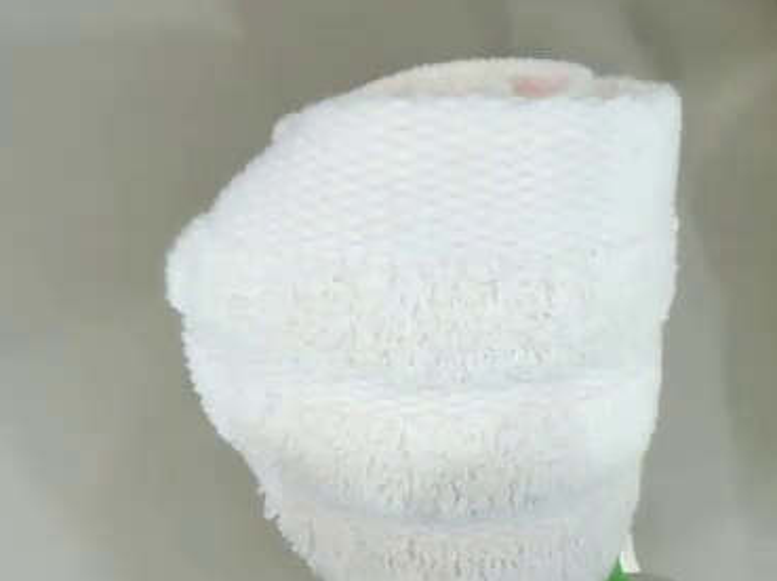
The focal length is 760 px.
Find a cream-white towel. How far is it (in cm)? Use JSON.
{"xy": [422, 295], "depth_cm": 8.2}
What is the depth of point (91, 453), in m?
0.206
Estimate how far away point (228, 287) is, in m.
0.089
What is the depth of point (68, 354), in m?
0.195
